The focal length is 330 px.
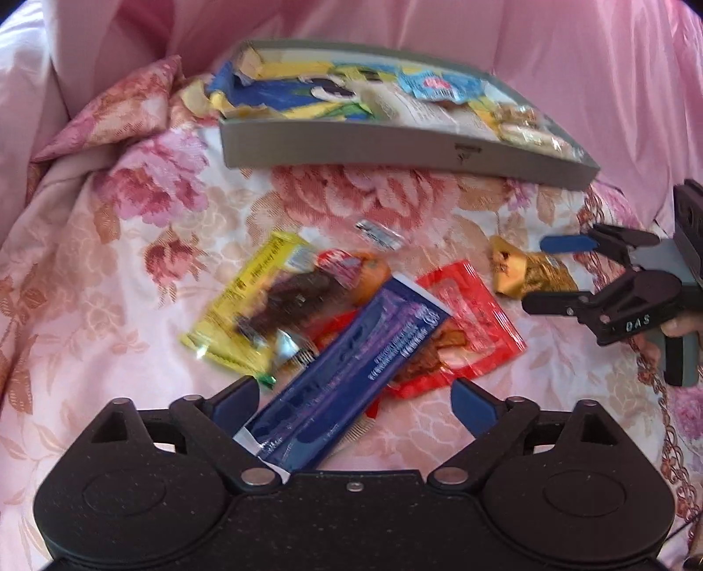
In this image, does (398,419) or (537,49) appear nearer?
(398,419)

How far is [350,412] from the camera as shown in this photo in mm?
150

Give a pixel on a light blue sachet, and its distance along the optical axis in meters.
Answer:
(433, 86), 0.235 meters

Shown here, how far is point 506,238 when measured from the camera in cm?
28.0

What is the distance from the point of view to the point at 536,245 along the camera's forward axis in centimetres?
28.6

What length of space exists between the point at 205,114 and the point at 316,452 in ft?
0.815

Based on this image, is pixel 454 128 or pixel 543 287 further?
pixel 543 287

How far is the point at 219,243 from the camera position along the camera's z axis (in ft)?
0.707

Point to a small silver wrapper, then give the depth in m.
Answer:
[379, 232], 0.247 m

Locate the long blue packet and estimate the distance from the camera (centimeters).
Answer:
(351, 364), 16.4 centimeters

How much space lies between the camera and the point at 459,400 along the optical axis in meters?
0.130

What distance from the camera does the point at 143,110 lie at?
0.187 metres

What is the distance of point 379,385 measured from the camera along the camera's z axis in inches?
6.32

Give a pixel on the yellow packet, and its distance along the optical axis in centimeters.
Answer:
(255,298), 17.8 centimeters

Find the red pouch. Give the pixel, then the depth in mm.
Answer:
[465, 325], 215 mm

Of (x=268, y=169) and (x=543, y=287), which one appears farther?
(x=543, y=287)

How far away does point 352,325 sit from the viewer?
0.585ft

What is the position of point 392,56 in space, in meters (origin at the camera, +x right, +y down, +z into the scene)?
(0.048, -0.324, 0.340)

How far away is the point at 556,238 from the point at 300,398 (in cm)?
26.3

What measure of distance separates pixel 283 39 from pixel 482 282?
0.359m

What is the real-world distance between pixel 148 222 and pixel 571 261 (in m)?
0.388

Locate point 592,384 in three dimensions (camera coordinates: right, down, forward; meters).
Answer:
(0.188, 0.065, 0.206)
